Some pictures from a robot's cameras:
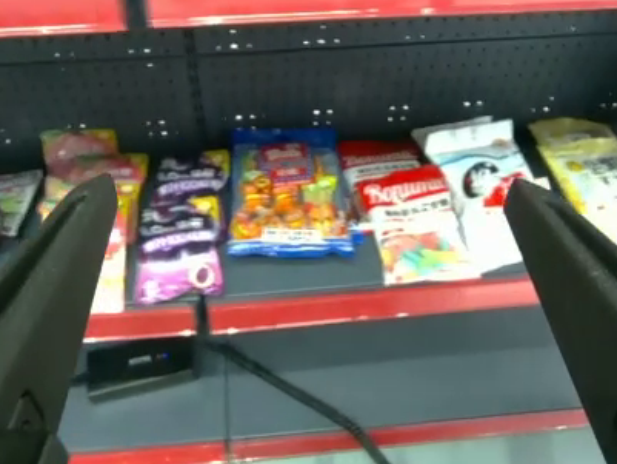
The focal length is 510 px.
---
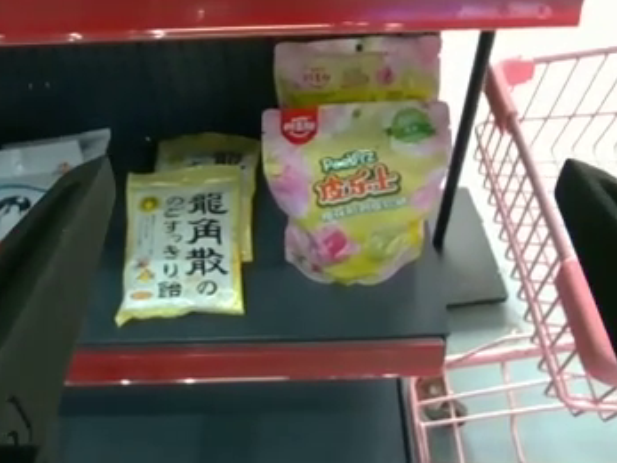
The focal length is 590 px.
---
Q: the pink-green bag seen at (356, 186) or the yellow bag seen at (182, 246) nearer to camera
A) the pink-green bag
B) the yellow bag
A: A
